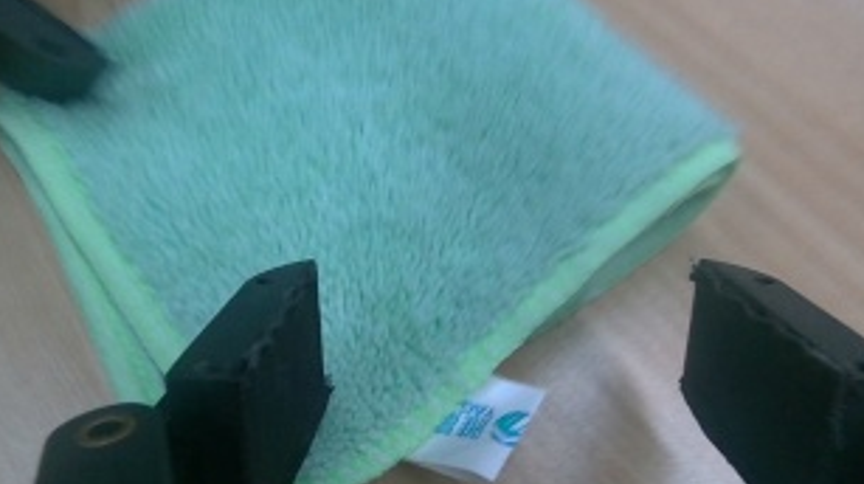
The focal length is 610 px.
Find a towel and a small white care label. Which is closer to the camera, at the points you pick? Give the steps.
Towel: pixel (372, 108), depth: about 13.8 cm
Small white care label: pixel (471, 443), depth: about 11.7 cm
Depths: 11.7 < 13.8
Closer: small white care label
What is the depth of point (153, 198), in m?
0.14
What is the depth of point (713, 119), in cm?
13.0
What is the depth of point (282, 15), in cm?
15.8
